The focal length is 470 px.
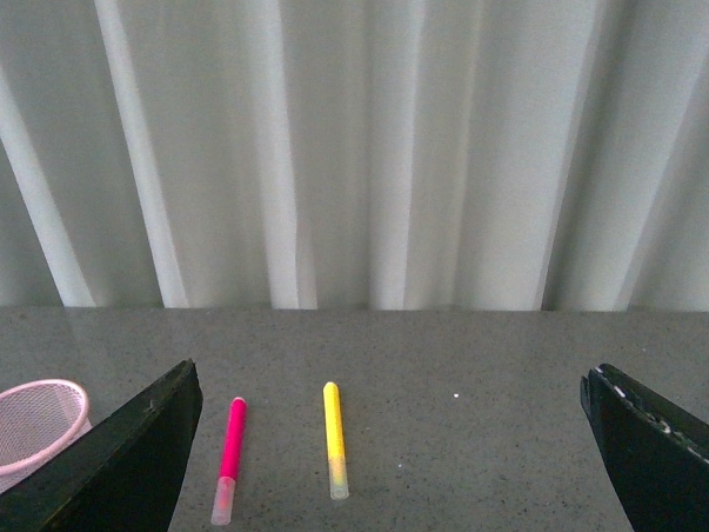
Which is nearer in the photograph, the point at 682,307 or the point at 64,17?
the point at 64,17

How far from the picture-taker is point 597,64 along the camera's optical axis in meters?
0.51

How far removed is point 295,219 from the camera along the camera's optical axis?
58.6 cm

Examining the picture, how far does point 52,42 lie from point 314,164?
0.32 m

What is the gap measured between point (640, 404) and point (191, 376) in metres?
0.09

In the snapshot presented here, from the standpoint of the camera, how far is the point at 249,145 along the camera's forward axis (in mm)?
573

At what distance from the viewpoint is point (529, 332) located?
607 mm

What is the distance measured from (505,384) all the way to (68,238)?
56.5 centimetres

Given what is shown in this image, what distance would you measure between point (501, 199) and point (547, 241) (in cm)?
8.4

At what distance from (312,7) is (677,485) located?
0.52 meters

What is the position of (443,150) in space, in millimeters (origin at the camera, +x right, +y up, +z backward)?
(106, 138, -561)

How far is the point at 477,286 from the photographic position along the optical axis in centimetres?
66.2

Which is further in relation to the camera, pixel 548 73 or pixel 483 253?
pixel 483 253

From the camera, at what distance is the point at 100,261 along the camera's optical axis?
25.17 inches

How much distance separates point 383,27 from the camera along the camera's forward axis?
497 millimetres

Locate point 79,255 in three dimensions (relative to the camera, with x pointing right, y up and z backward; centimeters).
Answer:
(-36.7, 1.3, -61.3)

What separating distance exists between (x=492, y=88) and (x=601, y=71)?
12.0 centimetres

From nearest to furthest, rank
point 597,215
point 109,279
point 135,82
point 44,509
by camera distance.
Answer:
point 44,509, point 135,82, point 597,215, point 109,279

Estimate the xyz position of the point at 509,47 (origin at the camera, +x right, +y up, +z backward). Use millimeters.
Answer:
(166, 234, -505)

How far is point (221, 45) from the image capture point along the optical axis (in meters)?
0.52

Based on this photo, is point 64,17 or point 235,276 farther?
point 235,276

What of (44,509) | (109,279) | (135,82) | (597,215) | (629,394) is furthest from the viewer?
(109,279)

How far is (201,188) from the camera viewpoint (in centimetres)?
58.9
